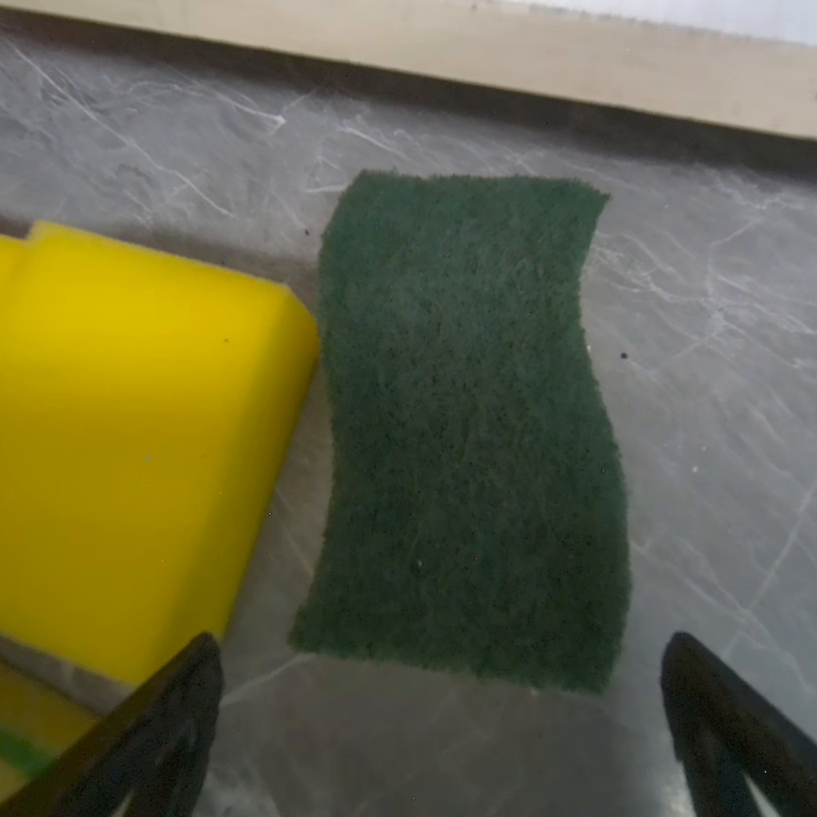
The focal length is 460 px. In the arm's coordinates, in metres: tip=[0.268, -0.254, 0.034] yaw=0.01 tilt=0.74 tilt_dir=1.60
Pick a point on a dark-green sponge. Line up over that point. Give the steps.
Dark-green sponge: at (463, 424)
Spot straight below the gripper: (440, 662)
Gap right in the image ≈ 0.006 m
Gap up in the image ≈ 0.048 m
Image right, in the arm's axes = (cos(yaw), sin(yaw)) = (cos(0.01), sin(0.01)) = (1.000, 0.010)
Image up, in the arm's axes = (-sin(yaw), cos(yaw)) = (-0.010, 1.000)
Move = gap right * image right + gap up * image up = 0.006 * (1.000, 0.010) + 0.048 * (-0.010, 1.000) = (0.006, 0.048) m
Goal = tip + move = (0.268, -0.254) + (0.006, 0.048) = (0.274, -0.206) m
Length of the move = sqrt(0.006^2 + 0.048^2) = 0.048 m
Already lined up (within 0.02 m)? 0.048 >= 0.02, so no
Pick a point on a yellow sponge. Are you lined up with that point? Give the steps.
Yellow sponge: at (53, 424)
Spot straight below the gripper: (440, 662)
Gap right in the image ≈ -0.087 m
Gap up in the image ≈ 0.048 m
Image right, in the arm's axes = (cos(yaw), sin(yaw)) = (cos(0.01), sin(0.01)) = (1.000, 0.010)
Image up, in the arm's axes = (-sin(yaw), cos(yaw)) = (-0.010, 1.000)
Move = gap right * image right + gap up * image up = -0.087 * (1.000, 0.010) + 0.048 * (-0.010, 1.000) = (-0.087, 0.047) m
Goal = tip + move = (0.268, -0.254) + (-0.087, 0.047) = (0.181, -0.207) m
Length of the move = sqrt((-0.087)^2 + 0.047^2) = 0.099 m
Lined up (within 0.02 m)? 0.099 >= 0.02, so no
